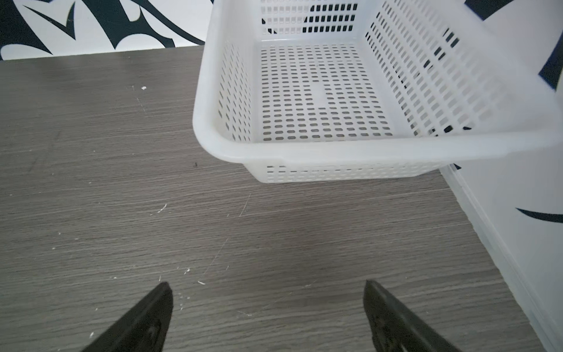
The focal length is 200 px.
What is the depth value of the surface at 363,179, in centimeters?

It's 23.1 cm away.

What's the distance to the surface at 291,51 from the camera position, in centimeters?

34.4 cm, roughly.

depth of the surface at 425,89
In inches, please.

About 9.0 in.

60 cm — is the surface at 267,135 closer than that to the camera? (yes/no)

Yes.

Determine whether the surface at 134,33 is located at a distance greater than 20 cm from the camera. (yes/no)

Yes.

